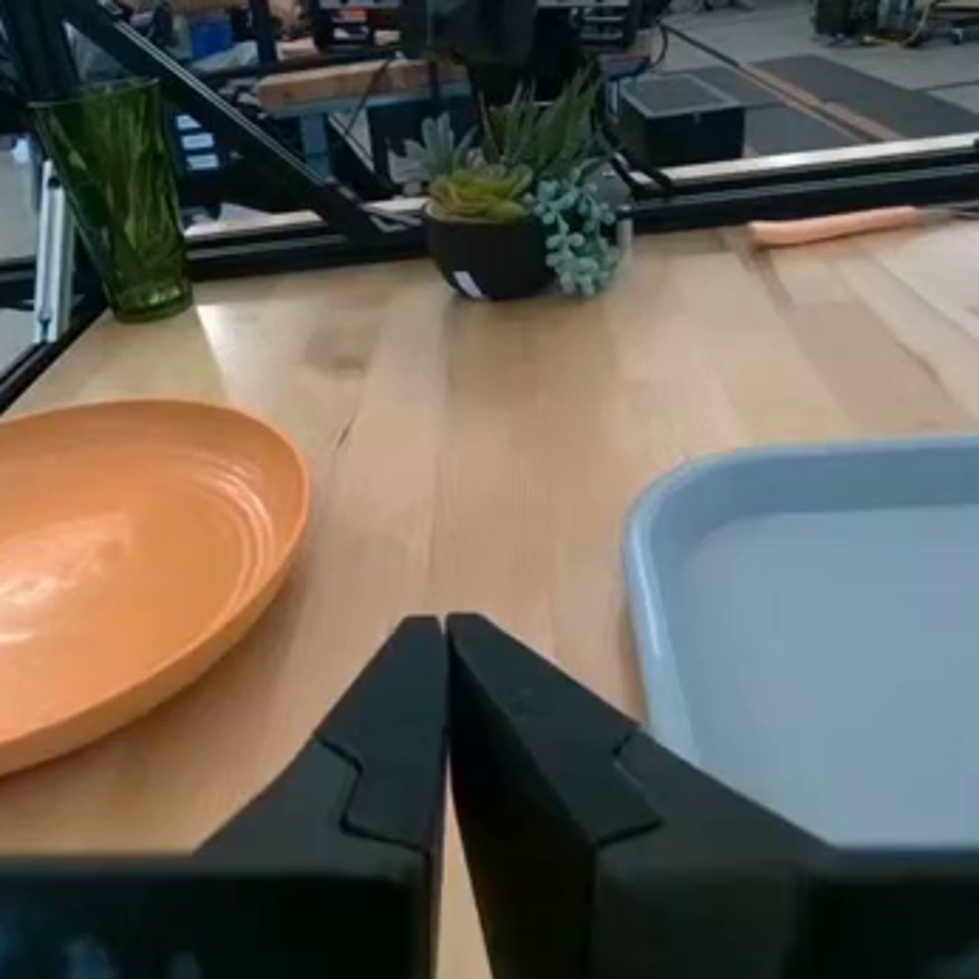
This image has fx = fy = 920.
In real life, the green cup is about 165 millimetres long.
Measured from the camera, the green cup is 641 millimetres away.
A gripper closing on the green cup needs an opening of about 77 millimetres.
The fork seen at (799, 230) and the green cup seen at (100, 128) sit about 489 millimetres from each other.
